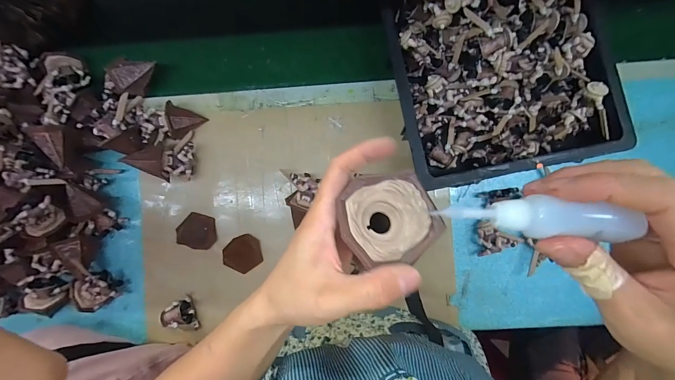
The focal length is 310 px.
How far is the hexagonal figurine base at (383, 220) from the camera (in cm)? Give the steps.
Edges: (337, 222), (444, 222)
Actual size ≈ 7.0 cm
Size in pixels = 444 - 337 = 107 px
Depth = focal length × actual size / size in pixels = 310 × 7.0 / 107 = 20.3 cm
